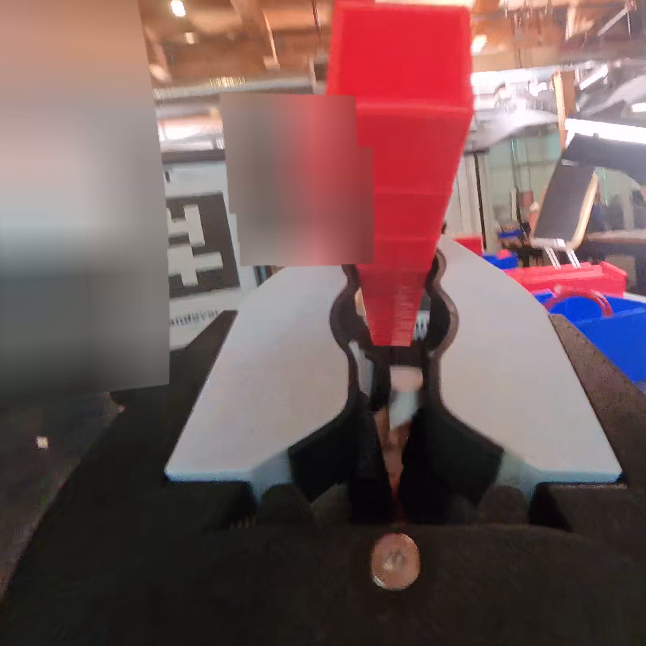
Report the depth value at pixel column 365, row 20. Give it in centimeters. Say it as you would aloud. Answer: Six centimetres.
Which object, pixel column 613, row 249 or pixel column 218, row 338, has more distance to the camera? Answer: Pixel column 613, row 249.
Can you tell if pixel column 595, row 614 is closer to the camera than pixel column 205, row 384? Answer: Yes.
